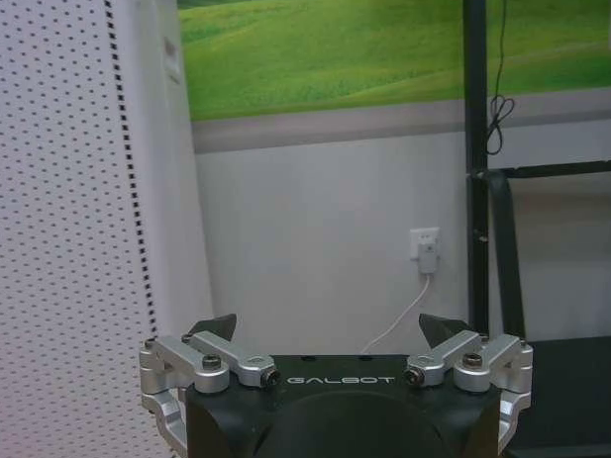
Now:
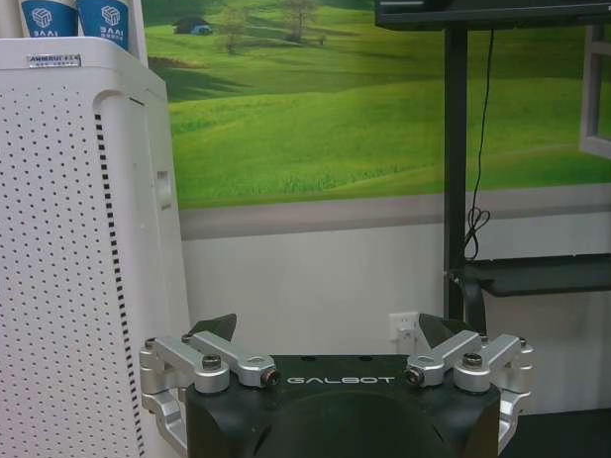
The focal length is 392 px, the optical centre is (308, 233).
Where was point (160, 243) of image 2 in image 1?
[169, 109]
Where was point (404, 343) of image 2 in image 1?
[426, 259]
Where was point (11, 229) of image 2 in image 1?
[12, 62]
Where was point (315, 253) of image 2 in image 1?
[330, 165]
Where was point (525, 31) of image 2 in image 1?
out of view
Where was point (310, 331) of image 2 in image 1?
[327, 250]
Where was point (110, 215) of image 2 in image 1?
[114, 50]
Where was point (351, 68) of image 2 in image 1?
out of view
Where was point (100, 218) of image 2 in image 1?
[104, 48]
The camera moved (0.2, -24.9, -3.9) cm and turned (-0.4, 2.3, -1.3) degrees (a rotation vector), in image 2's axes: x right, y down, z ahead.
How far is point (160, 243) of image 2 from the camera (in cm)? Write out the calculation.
In image 1: (169, 109)
Lens distortion: small
Corrected for the turn = (169, 109) rotated by (0.4, -2.3, 1.3) degrees = (154, 101)
Disparity in y = 101 - 243 = -142 px
Pixels from centre = 101 - 233 = -132 px
Depth = (focal length * move down - pixels from centre * move ahead) / disparity = (392 * (-24.9) - (-132) * (-3.9)) / (-142) = (-9760.8 - 514.8) / (-142) = -10275.6 / (-142) = 72.4 cm
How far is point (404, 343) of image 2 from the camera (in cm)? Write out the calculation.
In image 1: (426, 259)
Lens distortion: small
Corrected for the turn = (426, 259) rotated by (0.4, -2.3, 1.3) degrees = (408, 258)
Disparity in y = 258 - 343 = -85 px
Pixels from centre = 258 - 233 = 25 px
Depth = (focal length * move down - pixels from centre * move ahead) / disparity = (392 * (-24.9) - 25 * (-3.9)) / (-85) = (-9760.8 - (-97.5)) / (-85) = -9663.3 / (-85) = 113.7 cm
